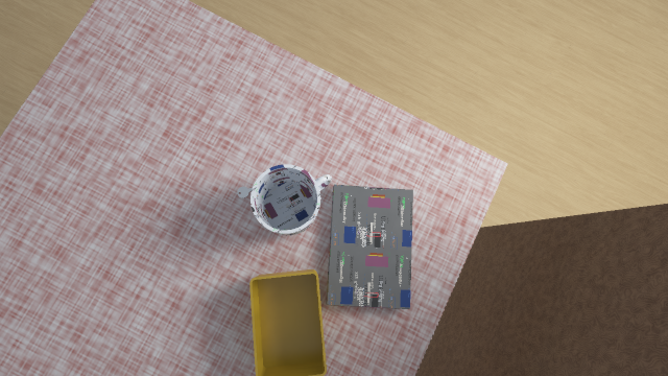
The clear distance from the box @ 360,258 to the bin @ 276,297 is 0.010m.
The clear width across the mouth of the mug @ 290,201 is 0.089m.
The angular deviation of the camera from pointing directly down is 10°.
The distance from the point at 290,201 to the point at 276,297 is 0.160m.
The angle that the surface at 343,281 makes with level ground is 0°.
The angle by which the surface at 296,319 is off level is 0°.
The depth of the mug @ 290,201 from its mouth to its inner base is 0.113m.
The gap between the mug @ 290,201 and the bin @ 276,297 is 0.058m.
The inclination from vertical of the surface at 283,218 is 90°.
